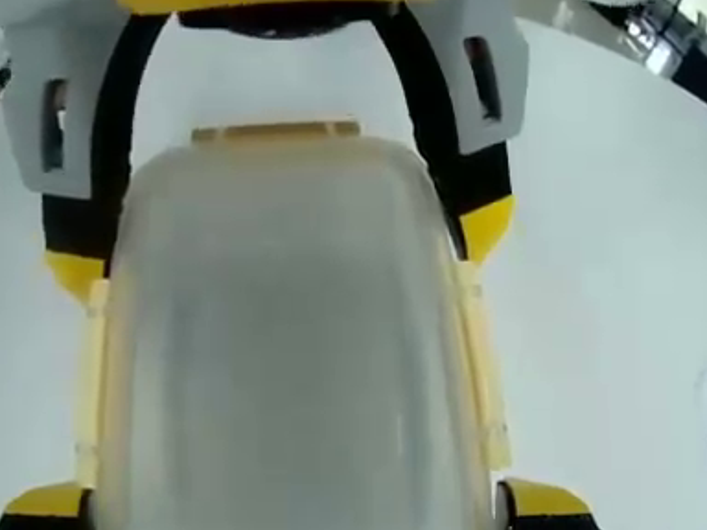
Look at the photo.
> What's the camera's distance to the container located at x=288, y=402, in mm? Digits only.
117
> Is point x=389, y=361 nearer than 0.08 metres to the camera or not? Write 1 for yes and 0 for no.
0
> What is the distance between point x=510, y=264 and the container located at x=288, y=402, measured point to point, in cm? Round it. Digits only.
15
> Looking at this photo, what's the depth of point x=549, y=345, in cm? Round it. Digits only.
19
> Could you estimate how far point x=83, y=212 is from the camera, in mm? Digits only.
83
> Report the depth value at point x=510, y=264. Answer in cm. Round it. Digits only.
21
